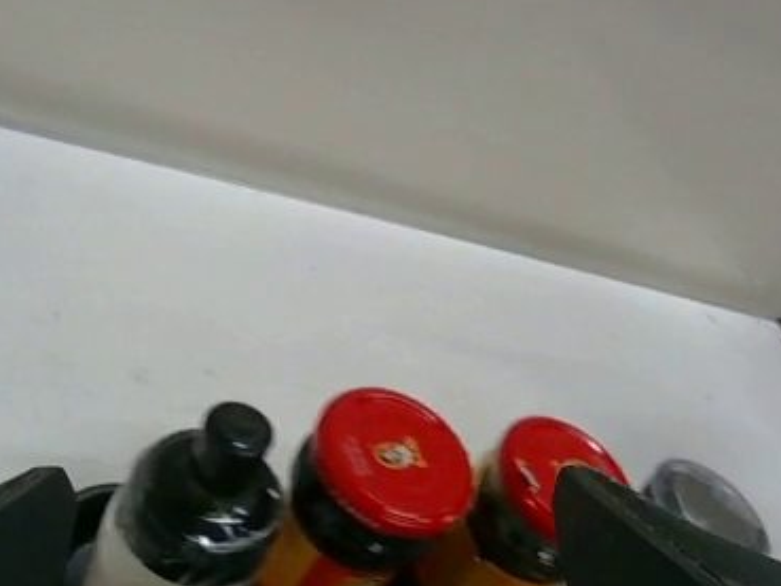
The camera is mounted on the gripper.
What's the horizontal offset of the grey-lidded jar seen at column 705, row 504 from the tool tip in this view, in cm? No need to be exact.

Right by 17 cm.

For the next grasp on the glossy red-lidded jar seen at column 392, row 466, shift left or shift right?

Right.

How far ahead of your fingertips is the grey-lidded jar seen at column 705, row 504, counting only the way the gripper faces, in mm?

About 117 mm.

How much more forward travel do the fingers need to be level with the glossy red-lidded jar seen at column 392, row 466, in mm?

About 92 mm.

